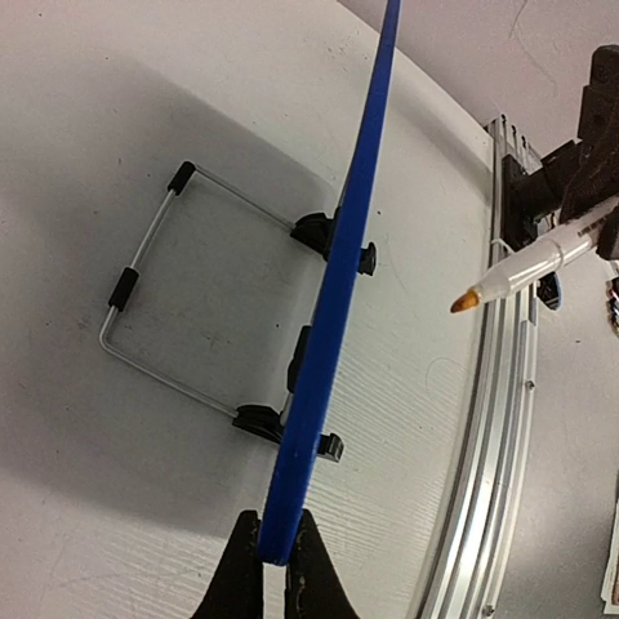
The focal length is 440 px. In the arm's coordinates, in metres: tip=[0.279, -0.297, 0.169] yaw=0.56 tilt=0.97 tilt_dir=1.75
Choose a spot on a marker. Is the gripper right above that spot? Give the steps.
Marker: at (571, 239)
Where the gripper would land: (143, 499)
Gap right in the image ≈ 0.053 m
Gap up in the image ≈ 0.061 m
Image right, in the arm's axes = (cos(yaw), sin(yaw)) = (cos(0.56), sin(0.56)) = (0.847, 0.531)
Image up, in the arm's axes = (-sin(yaw), cos(yaw)) = (-0.531, 0.847)
Move = gap right × image right + gap up × image up = 0.053 × (0.847, 0.531) + 0.061 × (-0.531, 0.847) = (0.012, 0.080) m
Goal = tip + move = (0.279, -0.297) + (0.012, 0.080) = (0.291, -0.217) m
Length of the move = √(0.012² + 0.080²) = 0.081 m
Lined up (within 0.02 m)? 0.081 ≥ 0.02, so no
